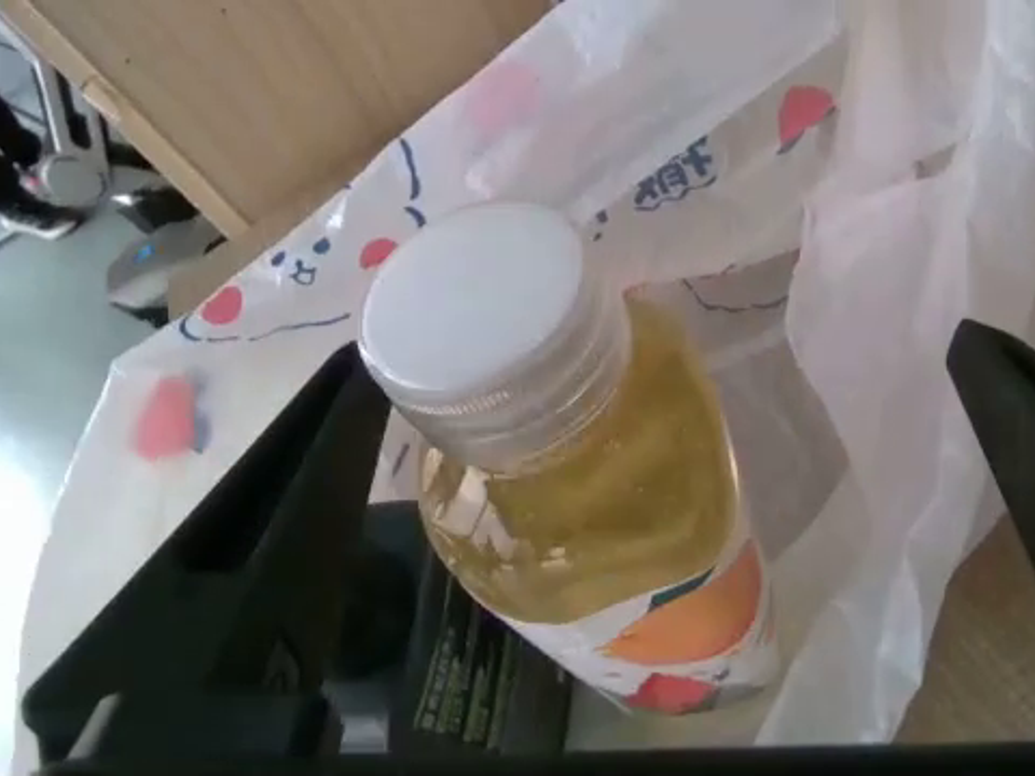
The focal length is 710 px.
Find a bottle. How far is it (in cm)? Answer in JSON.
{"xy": [542, 376], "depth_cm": 10.3}
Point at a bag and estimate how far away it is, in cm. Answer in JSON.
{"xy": [792, 149], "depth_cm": 25.7}
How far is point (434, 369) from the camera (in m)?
0.102
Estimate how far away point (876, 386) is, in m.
0.232
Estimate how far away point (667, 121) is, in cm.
20.6
